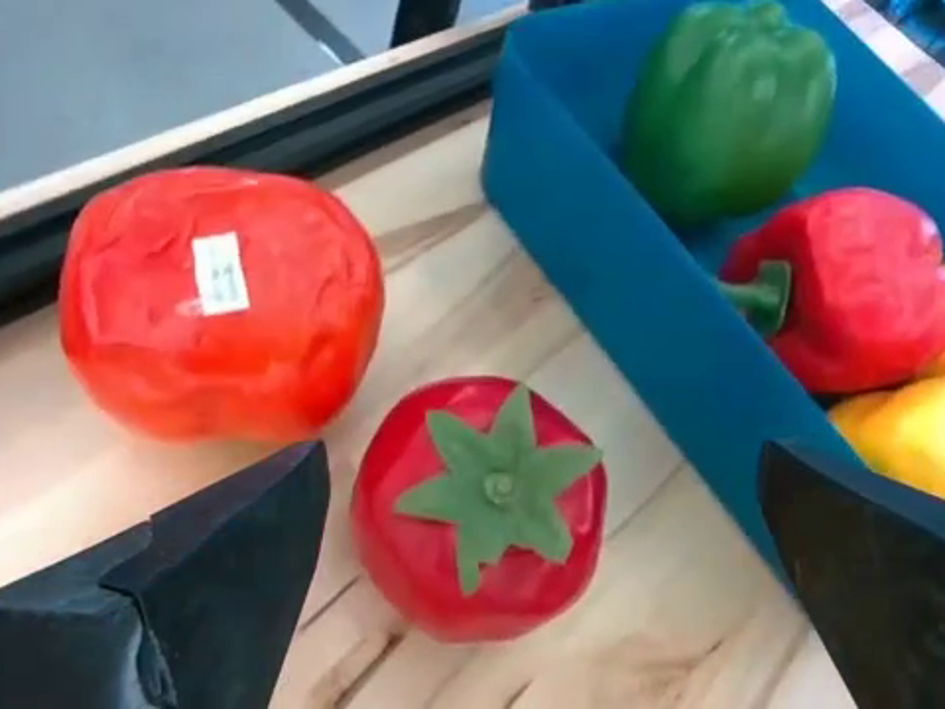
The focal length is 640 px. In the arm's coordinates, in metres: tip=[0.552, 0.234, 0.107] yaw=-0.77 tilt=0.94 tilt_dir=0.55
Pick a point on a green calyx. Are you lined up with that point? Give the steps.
Green calyx: at (479, 501)
Spot straight below the gripper: (479, 531)
Gap right in the picture ≈ 0.000 m
Gap up in the picture ≈ 0.006 m
Picture right, in the arm's axes = (cos(yaw), sin(yaw)) = (cos(-0.77), sin(-0.77)) = (0.718, -0.696)
Picture up, in the arm's axes = (-sin(yaw), cos(yaw)) = (0.696, 0.718)
Move = gap right × picture right + gap up × picture up = 0.000 × (0.718, -0.696) + 0.006 × (0.696, 0.718) = (0.004, 0.004) m
New position = tip + move = (0.552, 0.234) + (0.004, 0.004) = (0.556, 0.238) m
Length of the move = √(0.004² + 0.004²) = 0.006 m
Lined up (within 0.02 m)? 0.006 < 0.02, so yes
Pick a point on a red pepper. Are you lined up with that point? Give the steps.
Red pepper: at (853, 286)
Spot straight below the gripper: (479, 531)
Gap right in the picture ≈ 0.124 m
Gap up in the picture ≈ 0.086 m
Picture right, in the arm's axes = (cos(yaw), sin(yaw)) = (cos(-0.77), sin(-0.77)) = (0.718, -0.696)
Picture up, in the arm's axes = (-sin(yaw), cos(yaw)) = (0.696, 0.718)
Move = gap right × picture right + gap up × picture up = 0.124 × (0.718, -0.696) + 0.086 × (0.696, 0.718) = (0.149, -0.025) m
New position = tip + move = (0.552, 0.234) + (0.149, -0.025) = (0.701, 0.209) m
Length of the move = √(0.149² + (-0.025)²) = 0.151 m
Lined up (within 0.02 m)? 0.151 ≥ 0.02, so no
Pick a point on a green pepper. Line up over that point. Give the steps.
Green pepper: at (725, 99)
Spot straight below the gripper: (479, 531)
Gap right in the picture ≈ 0.090 m
Gap up in the picture ≈ 0.163 m
Picture right, in the arm's axes = (cos(yaw), sin(yaw)) = (cos(-0.77), sin(-0.77)) = (0.718, -0.696)
Picture up, in the arm's axes = (-sin(yaw), cos(yaw)) = (0.696, 0.718)
Move = gap right × picture right + gap up × picture up = 0.090 × (0.718, -0.696) + 0.163 × (0.696, 0.718) = (0.178, 0.054) m
New position = tip + move = (0.552, 0.234) + (0.178, 0.054) = (0.730, 0.288) m
Length of the move = √(0.178² + 0.054²) = 0.186 m
Lined up to begin with (within 0.02 m)? 0.186 ≥ 0.02, so no
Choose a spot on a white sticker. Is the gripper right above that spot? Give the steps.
White sticker: at (225, 296)
Spot straight below the gripper: (479, 531)
Gap right in the picture ≈ -0.062 m
Gap up in the picture ≈ 0.048 m
Picture right, in the arm's axes = (cos(yaw), sin(yaw)) = (cos(-0.77), sin(-0.77)) = (0.718, -0.696)
Picture up, in the arm's axes = (-sin(yaw), cos(yaw)) = (0.696, 0.718)
Move = gap right × picture right + gap up × picture up = -0.062 × (0.718, -0.696) + 0.048 × (0.696, 0.718) = (-0.011, 0.078) m
New position = tip + move = (0.552, 0.234) + (-0.011, 0.078) = (0.541, 0.312) m
Length of the move = √((-0.011)² + 0.078²) = 0.079 m
Lined up (within 0.02 m)? 0.079 ≥ 0.02, so no
